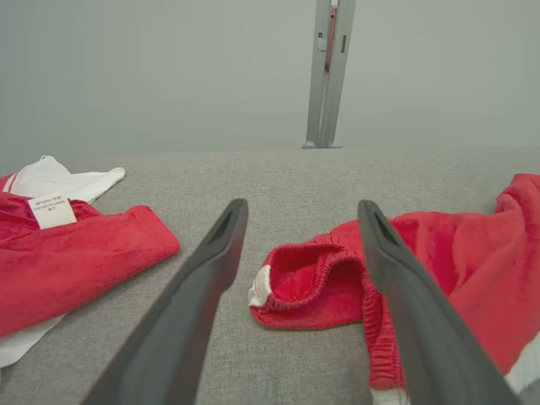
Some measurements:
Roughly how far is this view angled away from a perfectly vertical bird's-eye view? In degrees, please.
about 51 deg
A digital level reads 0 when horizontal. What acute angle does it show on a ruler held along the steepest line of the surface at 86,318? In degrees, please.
about 0 deg
